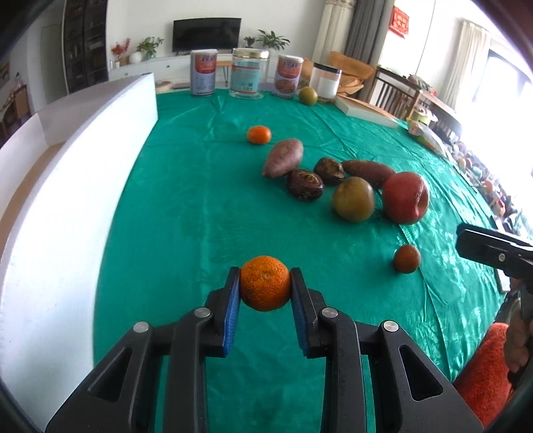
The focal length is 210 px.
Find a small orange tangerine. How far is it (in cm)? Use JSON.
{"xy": [265, 283], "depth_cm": 11.1}
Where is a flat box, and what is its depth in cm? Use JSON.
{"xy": [366, 112], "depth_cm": 47.0}
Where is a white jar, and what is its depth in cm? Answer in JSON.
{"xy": [325, 81], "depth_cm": 45.2}
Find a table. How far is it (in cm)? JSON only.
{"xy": [200, 200], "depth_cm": 20.9}
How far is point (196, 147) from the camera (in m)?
0.27
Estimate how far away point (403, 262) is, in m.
0.17
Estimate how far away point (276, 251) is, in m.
0.18
